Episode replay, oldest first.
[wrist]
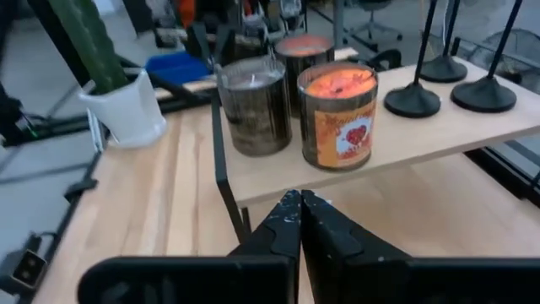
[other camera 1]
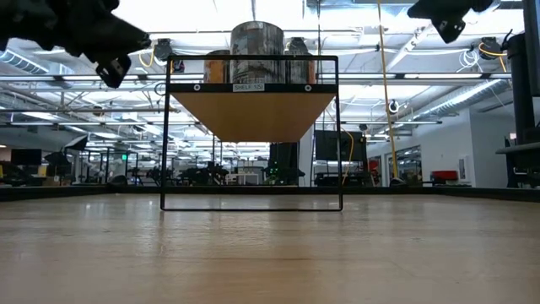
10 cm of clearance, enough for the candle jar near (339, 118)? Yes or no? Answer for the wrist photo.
yes

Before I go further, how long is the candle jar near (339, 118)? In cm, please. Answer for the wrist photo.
approx. 11.5 cm

